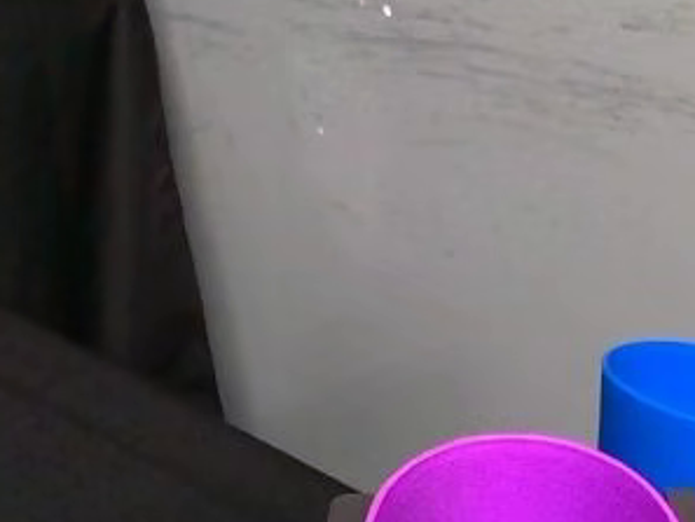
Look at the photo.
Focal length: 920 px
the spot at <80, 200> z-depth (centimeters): 89.4
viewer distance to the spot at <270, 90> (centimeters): 85.0
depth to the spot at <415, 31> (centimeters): 70.1
